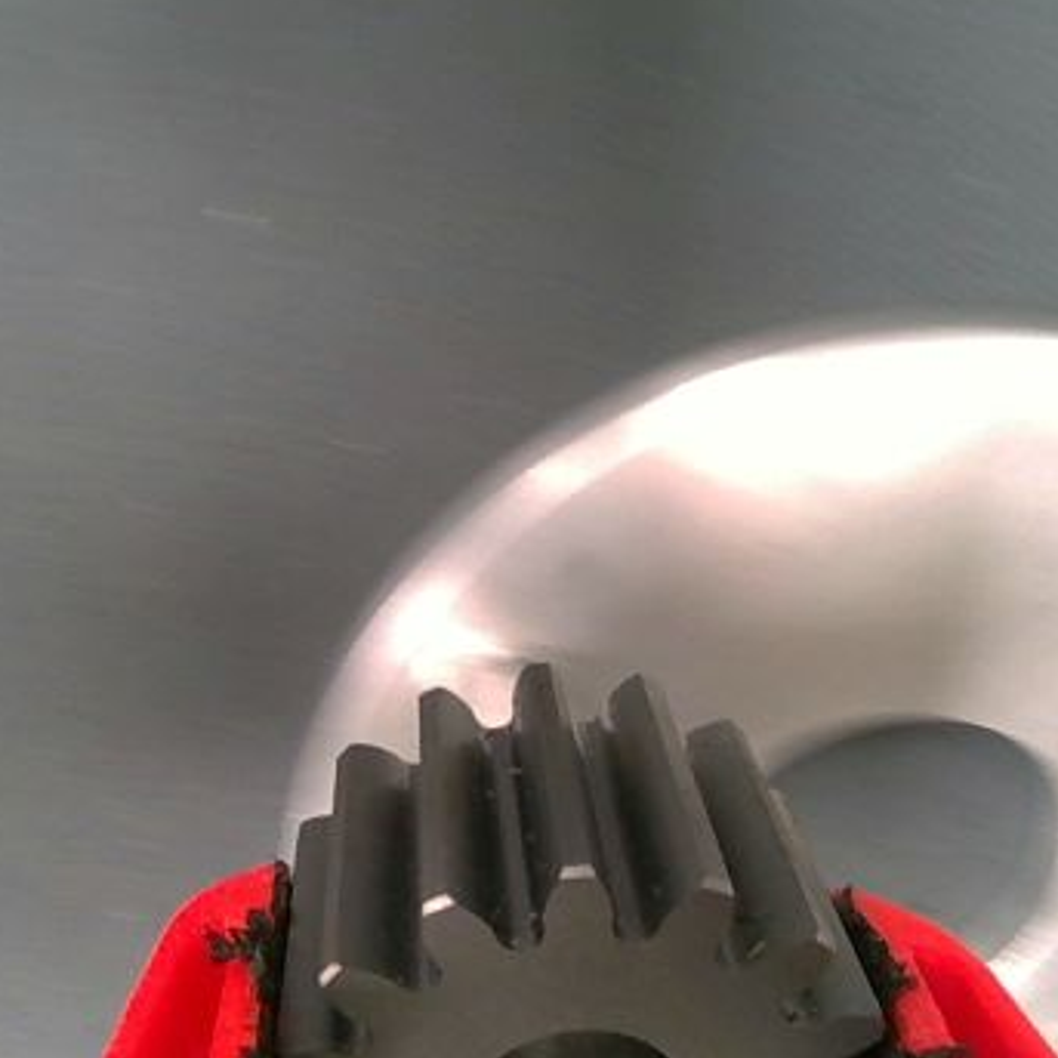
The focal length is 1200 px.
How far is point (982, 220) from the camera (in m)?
0.117
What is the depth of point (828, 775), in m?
0.146
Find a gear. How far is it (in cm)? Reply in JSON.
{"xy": [584, 1004], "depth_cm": 7.8}
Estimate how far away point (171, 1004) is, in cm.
8.0
